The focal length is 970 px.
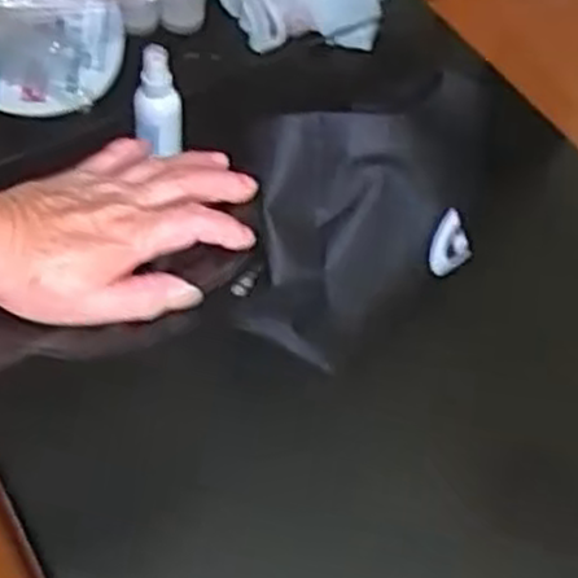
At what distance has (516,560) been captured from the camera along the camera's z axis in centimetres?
96.4

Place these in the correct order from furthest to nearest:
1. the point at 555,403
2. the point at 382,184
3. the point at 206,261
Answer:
1. the point at 555,403
2. the point at 382,184
3. the point at 206,261

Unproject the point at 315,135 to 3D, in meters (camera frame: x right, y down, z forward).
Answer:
(0.019, -0.110, 0.692)

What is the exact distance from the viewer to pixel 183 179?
55.4 cm

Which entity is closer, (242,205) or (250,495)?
(242,205)

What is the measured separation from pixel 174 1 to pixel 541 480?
1.870 feet

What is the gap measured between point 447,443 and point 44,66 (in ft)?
1.772

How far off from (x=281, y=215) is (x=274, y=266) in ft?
0.146

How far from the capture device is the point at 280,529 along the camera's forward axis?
1030 mm

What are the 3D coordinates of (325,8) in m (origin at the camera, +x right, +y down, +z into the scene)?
(0.037, -0.281, 0.965)

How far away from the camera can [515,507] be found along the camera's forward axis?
0.975 metres

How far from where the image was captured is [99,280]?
1.654 ft

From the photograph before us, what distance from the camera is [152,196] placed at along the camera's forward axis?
0.537 m

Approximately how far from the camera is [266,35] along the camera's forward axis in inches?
38.41

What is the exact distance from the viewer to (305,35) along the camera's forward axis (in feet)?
3.166

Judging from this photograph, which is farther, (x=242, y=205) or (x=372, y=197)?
(x=372, y=197)

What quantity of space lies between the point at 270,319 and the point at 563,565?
1.301 feet

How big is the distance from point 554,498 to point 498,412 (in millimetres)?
95

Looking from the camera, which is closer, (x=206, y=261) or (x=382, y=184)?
(x=206, y=261)

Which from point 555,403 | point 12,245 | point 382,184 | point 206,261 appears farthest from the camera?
point 555,403

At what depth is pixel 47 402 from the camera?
1047 mm

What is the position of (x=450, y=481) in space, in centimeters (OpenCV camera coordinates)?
(16.1, 19.2, 99.9)

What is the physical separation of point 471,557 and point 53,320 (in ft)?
1.992
